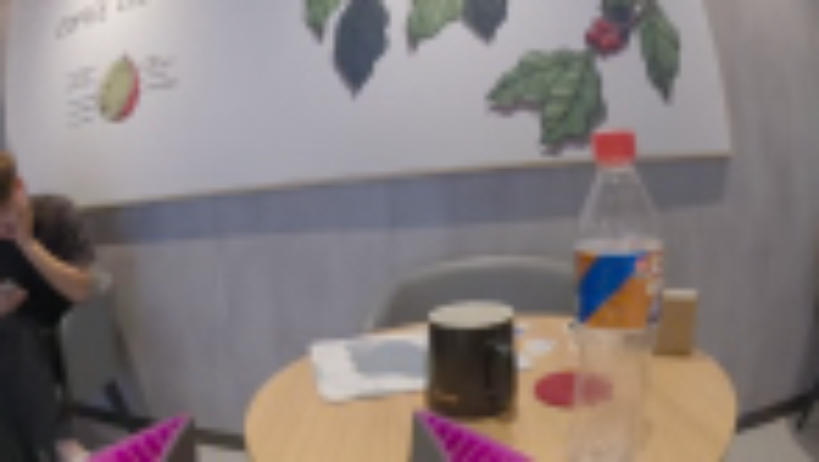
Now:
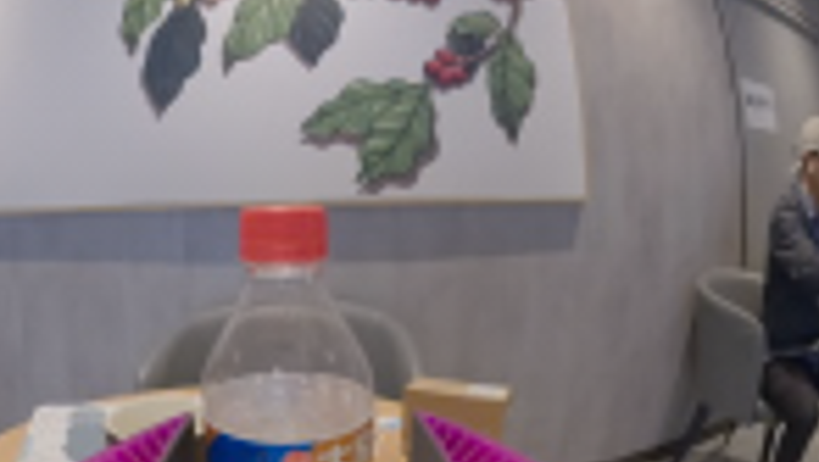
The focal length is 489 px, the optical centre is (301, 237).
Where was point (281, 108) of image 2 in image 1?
[466, 81]
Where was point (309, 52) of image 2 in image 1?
[484, 29]
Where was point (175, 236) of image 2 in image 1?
[378, 204]
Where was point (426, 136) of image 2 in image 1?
[594, 100]
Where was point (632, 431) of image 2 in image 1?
[772, 382]
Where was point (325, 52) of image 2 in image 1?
[499, 28]
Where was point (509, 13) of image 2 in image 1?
out of view
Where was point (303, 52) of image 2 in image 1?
[479, 29]
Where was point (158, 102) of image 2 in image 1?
[353, 82]
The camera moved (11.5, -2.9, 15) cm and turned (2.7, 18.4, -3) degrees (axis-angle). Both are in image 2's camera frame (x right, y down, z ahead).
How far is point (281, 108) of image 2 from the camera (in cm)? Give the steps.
In image 1: (466, 81)
Lens distortion: too large to triangulate
Depth ≈ 131.5 cm
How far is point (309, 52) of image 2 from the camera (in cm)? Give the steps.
In image 1: (484, 29)
Lens distortion: too large to triangulate
Depth ≈ 130.2 cm
